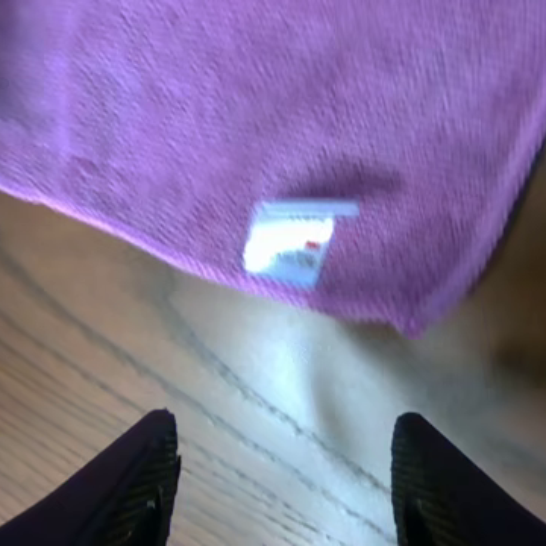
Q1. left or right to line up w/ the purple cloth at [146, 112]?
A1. left

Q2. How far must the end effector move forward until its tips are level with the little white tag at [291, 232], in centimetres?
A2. about 4.5 cm

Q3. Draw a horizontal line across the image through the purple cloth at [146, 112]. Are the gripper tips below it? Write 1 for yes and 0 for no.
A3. 1

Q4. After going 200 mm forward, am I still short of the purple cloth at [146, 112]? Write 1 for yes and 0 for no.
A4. 0

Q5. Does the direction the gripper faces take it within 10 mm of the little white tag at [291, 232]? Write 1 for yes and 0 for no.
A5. 0

